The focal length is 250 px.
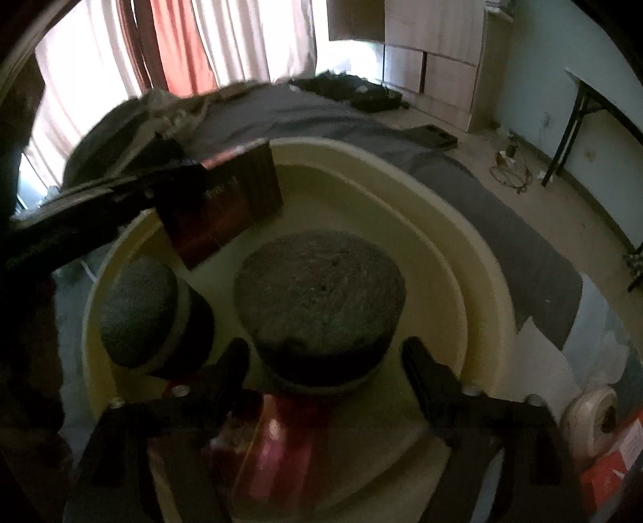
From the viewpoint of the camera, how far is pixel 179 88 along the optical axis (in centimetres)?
99.1

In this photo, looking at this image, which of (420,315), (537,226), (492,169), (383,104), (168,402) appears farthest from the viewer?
(383,104)

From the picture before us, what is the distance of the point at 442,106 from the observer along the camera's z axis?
119.5 cm

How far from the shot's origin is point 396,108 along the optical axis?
1.36 meters

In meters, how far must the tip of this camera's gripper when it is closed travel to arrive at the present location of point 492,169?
1.34

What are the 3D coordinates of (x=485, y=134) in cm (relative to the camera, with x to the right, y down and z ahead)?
(105.4, -90.9, 119.7)

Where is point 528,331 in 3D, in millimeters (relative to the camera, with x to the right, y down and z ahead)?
(158, 45, 142)

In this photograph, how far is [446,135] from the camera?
108.1cm

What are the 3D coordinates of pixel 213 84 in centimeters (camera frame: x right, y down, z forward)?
(-70.7, -121.4, 114.6)

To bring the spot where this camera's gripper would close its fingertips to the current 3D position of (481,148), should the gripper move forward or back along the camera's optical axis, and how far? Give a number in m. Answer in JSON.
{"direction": "forward", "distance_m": 0.971}

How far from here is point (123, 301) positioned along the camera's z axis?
107 mm

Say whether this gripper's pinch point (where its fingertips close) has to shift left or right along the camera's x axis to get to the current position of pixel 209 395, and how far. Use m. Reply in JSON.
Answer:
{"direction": "left", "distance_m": 0.039}

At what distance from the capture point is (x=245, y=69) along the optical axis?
4.003 feet

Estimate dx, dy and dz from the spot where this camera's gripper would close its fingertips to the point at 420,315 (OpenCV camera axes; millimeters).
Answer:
(56, -12, 11)

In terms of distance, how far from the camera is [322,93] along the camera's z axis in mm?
1265

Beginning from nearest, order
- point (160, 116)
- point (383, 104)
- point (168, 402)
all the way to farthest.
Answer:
point (168, 402) < point (160, 116) < point (383, 104)

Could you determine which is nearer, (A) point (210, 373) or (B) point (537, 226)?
(A) point (210, 373)

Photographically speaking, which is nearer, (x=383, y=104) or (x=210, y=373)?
(x=210, y=373)

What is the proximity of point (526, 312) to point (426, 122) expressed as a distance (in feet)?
5.09

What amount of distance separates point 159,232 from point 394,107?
1709mm

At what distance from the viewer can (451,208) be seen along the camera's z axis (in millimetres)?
196

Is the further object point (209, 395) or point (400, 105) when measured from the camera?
point (400, 105)

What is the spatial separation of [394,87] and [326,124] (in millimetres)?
1642

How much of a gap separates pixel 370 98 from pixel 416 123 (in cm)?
31.6

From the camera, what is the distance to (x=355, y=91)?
1244 mm

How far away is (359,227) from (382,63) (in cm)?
188.2

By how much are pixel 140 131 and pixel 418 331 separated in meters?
0.44
